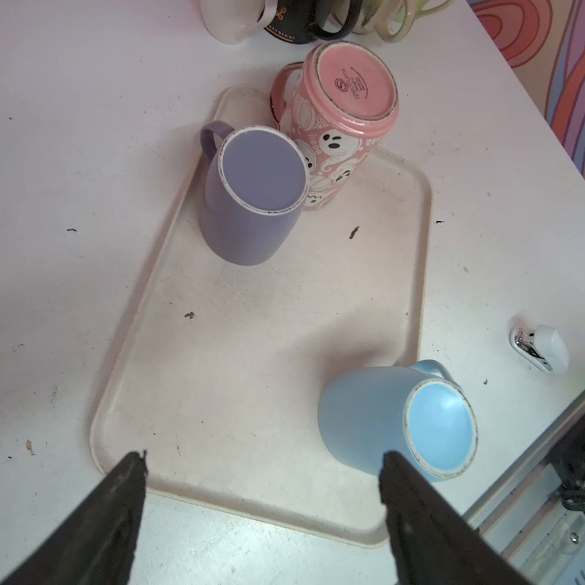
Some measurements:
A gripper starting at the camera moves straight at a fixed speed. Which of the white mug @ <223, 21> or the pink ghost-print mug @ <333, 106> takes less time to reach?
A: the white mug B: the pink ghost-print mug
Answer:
B
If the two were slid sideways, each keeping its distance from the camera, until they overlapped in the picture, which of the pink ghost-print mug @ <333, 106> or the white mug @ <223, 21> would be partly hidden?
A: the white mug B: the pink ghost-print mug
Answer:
A
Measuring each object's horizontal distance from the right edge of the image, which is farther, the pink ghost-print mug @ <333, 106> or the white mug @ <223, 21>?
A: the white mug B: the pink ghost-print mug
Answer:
A
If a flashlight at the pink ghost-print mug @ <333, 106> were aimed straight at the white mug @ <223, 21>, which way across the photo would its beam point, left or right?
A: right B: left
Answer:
B
